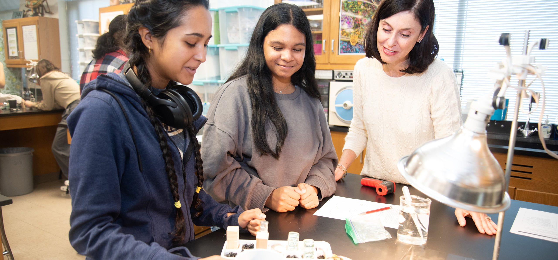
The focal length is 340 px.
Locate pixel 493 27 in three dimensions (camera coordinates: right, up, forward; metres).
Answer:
(1.74, 0.83, 2.75)

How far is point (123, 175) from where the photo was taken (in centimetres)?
77

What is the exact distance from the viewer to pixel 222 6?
2.95m

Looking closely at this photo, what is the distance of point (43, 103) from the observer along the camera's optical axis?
3855 millimetres

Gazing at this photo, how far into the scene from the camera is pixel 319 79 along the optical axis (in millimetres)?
3152

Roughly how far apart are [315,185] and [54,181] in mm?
4174

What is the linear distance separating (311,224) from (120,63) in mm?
2196

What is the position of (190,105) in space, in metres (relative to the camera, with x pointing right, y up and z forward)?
(-0.25, 0.07, 0.94)

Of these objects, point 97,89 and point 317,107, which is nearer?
point 97,89

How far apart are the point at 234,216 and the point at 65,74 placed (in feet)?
12.3

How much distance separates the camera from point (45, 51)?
5.14 meters

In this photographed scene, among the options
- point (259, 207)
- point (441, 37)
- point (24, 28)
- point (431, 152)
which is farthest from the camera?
point (24, 28)

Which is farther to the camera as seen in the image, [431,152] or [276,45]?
[276,45]

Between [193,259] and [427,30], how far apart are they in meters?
1.25

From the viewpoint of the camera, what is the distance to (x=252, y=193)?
3.78 feet

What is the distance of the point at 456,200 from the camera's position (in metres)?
0.47

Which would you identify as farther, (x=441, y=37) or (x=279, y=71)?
(x=441, y=37)

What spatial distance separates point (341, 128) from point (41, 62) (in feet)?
11.2

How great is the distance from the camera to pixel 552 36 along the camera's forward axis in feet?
8.43

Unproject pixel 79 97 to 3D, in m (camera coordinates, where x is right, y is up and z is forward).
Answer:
(-2.21, 0.37, 3.75)

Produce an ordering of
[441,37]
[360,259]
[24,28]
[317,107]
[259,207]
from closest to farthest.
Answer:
[360,259]
[259,207]
[317,107]
[441,37]
[24,28]

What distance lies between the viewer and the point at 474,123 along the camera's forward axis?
1.62 ft

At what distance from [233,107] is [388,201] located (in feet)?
2.17
